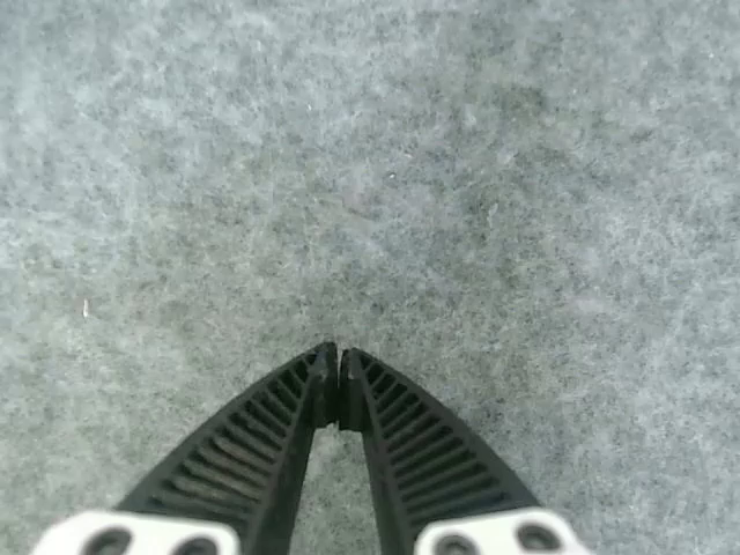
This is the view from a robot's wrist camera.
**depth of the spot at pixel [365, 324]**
0.137 metres or so.

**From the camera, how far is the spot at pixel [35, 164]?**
Maybe 0.130 metres.

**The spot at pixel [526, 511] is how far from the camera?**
0.077 metres.

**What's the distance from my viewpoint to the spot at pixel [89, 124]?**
Approximately 0.132 metres.

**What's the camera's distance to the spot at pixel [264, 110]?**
Maybe 0.138 metres.

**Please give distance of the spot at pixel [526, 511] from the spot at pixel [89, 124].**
It's about 0.132 metres.

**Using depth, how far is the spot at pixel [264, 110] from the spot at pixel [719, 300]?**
I'd say 0.139 metres.

